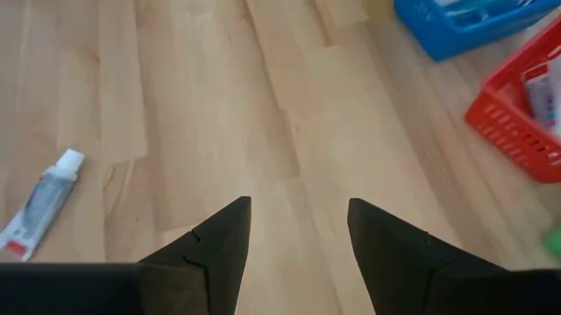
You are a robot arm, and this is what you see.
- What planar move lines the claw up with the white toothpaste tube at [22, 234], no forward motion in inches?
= left by 9.2, down by 3.6
